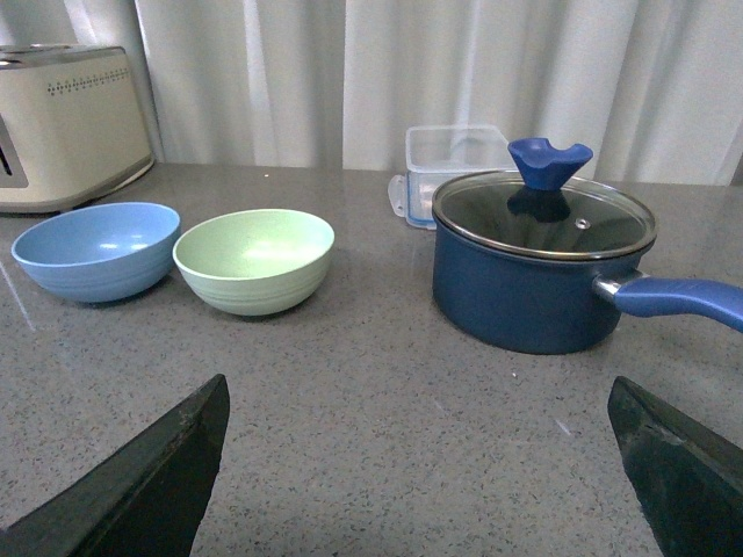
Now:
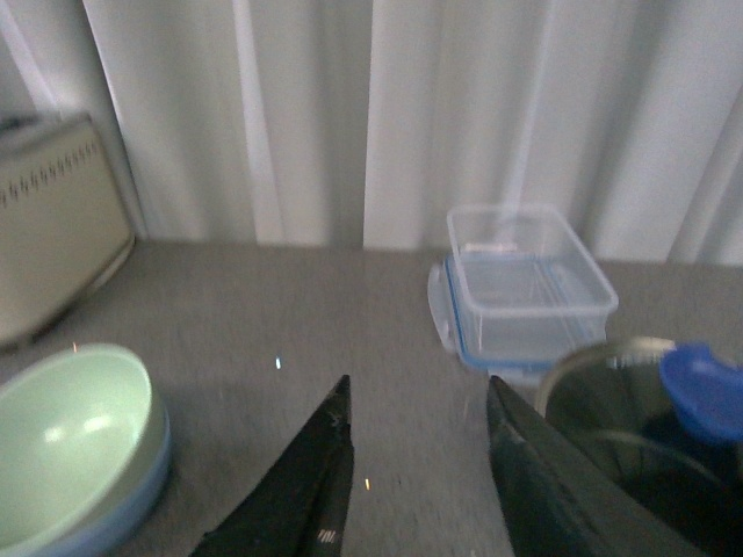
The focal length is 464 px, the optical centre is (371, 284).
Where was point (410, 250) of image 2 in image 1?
[380, 170]
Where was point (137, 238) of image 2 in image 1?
[156, 160]
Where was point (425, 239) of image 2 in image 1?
[393, 163]
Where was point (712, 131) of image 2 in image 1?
[616, 59]
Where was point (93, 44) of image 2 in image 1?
out of view
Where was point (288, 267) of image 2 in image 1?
[279, 178]
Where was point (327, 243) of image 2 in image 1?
[314, 166]
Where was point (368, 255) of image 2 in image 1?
[345, 172]
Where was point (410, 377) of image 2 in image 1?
[366, 231]
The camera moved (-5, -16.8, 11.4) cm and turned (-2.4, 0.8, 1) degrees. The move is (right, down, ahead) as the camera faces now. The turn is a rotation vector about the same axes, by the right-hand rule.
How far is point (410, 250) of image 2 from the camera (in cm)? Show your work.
In image 1: (380, 170)
Lens distortion: small
Without the rotation = (380, 170) rotated by (2.4, -0.8, -1) degrees = (371, 149)
Shift in y = 149 − 250 = -101 px
Pixels from centre = 149 − 284 = -135 px
Depth = (focal length × move down − pixels from centre × move ahead) ÷ shift = (464 × (-16.8) − (-135) × 11.4) ÷ (-101) = (-7795.2 − (-1539)) ÷ (-101) = -6256.2 ÷ (-101) = 61.9 cm
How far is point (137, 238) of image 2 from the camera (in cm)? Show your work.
In image 1: (156, 160)
Lens distortion: small
Without the rotation = (156, 160) rotated by (2.4, -0.8, -1) degrees = (143, 142)
Shift in y = 142 − 238 = -96 px
Pixels from centre = 142 − 284 = -142 px
Depth = (focal length × move down − pixels from centre × move ahead) ÷ shift = (464 × (-16.8) − (-142) × 11.4) ÷ (-96) = (-7795.2 − (-1618.8)) ÷ (-96) = -6176.4 ÷ (-96) = 64.3 cm
